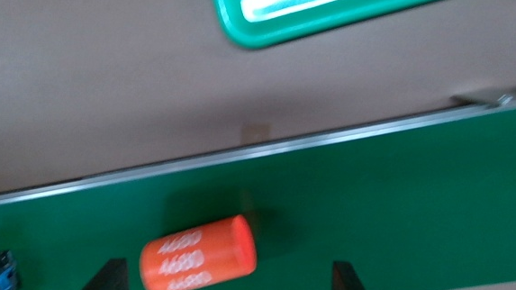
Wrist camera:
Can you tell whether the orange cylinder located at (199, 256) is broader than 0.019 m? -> Yep.
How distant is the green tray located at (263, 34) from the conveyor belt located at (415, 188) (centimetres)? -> 17.6 cm.
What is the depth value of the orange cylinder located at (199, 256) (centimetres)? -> 25.3 cm.
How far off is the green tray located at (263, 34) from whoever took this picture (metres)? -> 0.296 m.
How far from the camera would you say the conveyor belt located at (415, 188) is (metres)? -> 0.270 m.
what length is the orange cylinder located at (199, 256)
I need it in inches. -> 3.5 in.
